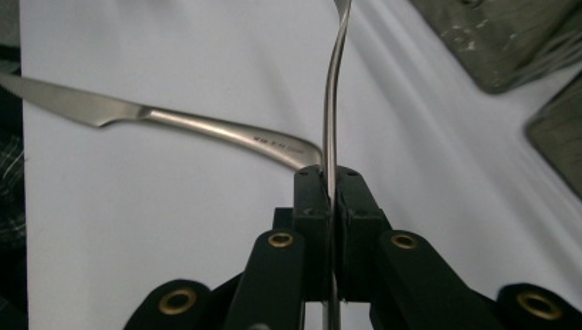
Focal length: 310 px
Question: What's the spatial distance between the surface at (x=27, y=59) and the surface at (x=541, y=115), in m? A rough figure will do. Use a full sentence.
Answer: The 3D distance between the surface at (x=27, y=59) and the surface at (x=541, y=115) comes to 0.32 m.

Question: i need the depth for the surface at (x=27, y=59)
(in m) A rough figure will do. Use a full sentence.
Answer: The estimated depth of the surface at (x=27, y=59) from the camera is 0.23 m.

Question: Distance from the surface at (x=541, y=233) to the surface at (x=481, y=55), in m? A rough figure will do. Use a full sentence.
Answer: A straight line from the surface at (x=481, y=55) to the surface at (x=541, y=233) would be 0.09 m long.

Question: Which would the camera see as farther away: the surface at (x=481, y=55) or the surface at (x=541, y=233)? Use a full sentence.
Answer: As for the surface at (x=481, y=55) and the surface at (x=541, y=233), the farther away is the surface at (x=481, y=55).

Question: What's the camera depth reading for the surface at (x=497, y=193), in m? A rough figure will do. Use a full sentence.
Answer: The picture puts the surface at (x=497, y=193) at a depth of 0.15 m.

